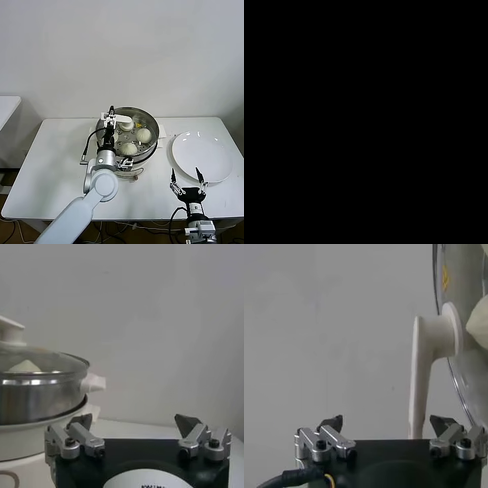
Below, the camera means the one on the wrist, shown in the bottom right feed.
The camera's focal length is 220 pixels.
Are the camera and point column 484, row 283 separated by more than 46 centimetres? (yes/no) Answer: no
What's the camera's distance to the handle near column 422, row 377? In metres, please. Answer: approx. 0.203 metres
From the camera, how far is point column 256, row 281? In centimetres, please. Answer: approx. 53.0 centimetres
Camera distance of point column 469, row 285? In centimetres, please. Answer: approx. 28.1 centimetres
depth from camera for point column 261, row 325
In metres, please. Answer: approx. 0.532 metres
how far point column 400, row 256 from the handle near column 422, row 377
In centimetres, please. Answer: approx. 38.8 centimetres
